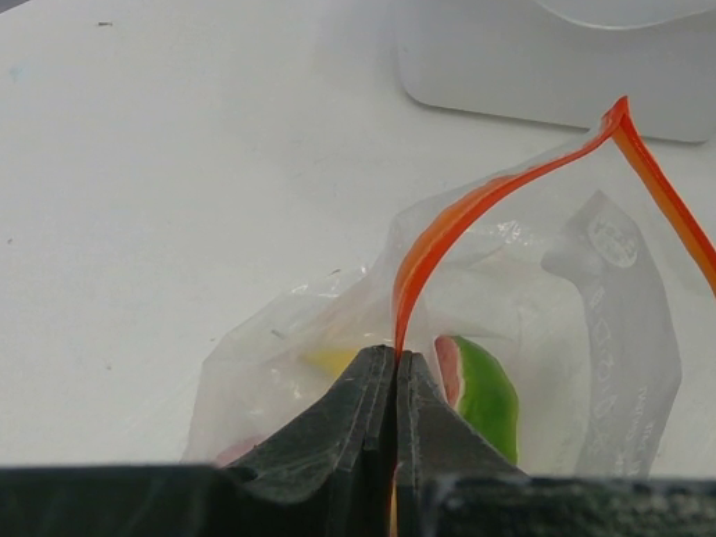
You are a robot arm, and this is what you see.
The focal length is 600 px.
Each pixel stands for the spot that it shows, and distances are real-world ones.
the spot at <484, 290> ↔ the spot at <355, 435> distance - 307 mm
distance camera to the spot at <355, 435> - 91 mm
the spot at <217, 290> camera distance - 402 mm
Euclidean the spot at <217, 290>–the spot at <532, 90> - 263 mm
